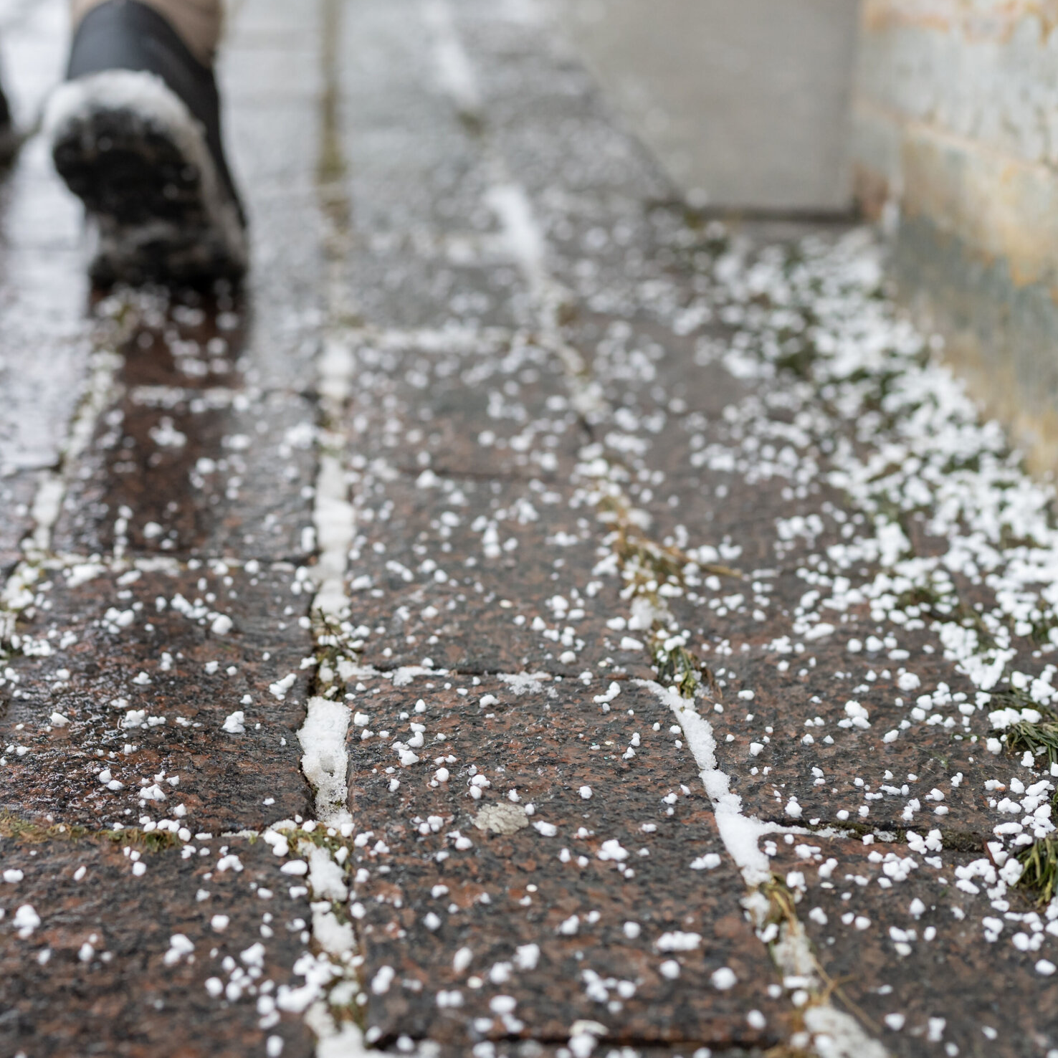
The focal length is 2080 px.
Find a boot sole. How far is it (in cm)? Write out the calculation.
Location: (144, 183)
Edges: (78, 79), (208, 280)
Size in pixels = √((208 - 78)² + (280 - 79)²) = 239 px
Physical size ≈ 13.2 cm
Depth = focal length · physical size / size in pixels = 2080 · 13.2 / 239 = 114.9 cm
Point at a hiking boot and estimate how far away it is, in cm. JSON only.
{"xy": [148, 118], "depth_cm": 110.1}
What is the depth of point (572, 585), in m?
0.916
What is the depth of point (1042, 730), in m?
0.821
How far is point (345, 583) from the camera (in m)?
0.917
